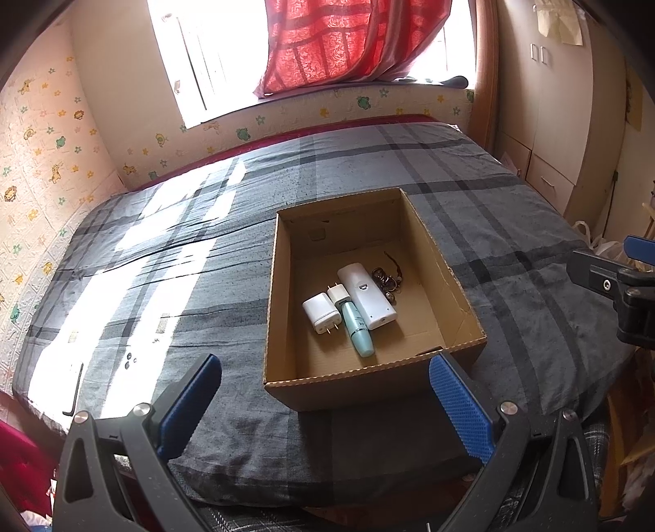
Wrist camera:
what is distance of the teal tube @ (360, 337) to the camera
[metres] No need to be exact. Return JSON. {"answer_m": 0.33}
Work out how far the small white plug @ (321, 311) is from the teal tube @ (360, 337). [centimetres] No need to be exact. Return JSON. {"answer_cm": 7}
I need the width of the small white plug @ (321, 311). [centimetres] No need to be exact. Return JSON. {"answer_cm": 4}
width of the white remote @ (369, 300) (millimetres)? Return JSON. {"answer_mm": 44}
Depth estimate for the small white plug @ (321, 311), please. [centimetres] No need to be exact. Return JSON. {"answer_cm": 36}
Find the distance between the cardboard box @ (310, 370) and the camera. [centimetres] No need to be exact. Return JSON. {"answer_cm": 34}
